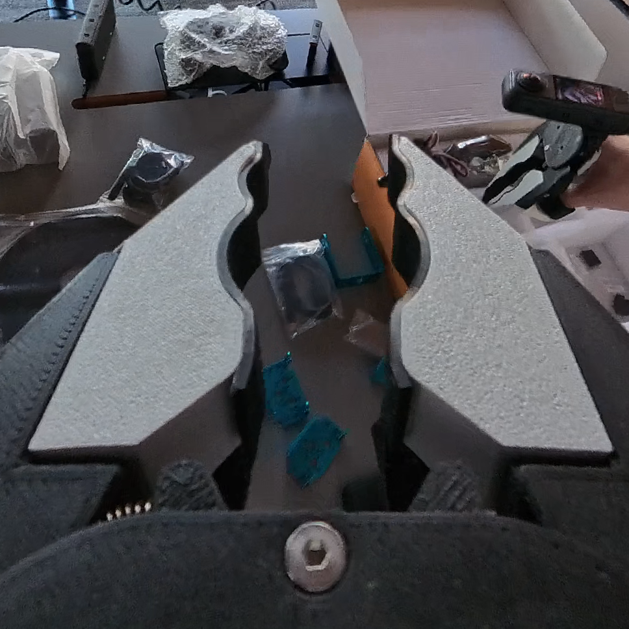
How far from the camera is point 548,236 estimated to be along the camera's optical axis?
0.593 meters

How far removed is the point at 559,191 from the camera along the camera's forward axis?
480mm

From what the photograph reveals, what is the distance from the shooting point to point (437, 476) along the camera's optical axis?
0.218 feet

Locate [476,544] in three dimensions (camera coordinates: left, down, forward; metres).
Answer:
(-0.016, 0.021, 0.057)

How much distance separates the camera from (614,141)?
0.468 metres

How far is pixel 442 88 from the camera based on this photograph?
63.2 centimetres

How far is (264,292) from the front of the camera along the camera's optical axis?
1.885 feet

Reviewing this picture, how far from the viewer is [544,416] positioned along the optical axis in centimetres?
7.0

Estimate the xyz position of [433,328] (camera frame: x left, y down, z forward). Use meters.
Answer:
(-0.018, 0.001, 0.081)

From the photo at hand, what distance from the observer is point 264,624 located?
54 millimetres

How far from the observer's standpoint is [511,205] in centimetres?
52.7

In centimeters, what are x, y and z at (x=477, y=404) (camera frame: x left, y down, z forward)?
(-2.1, 1.0, 7.2)
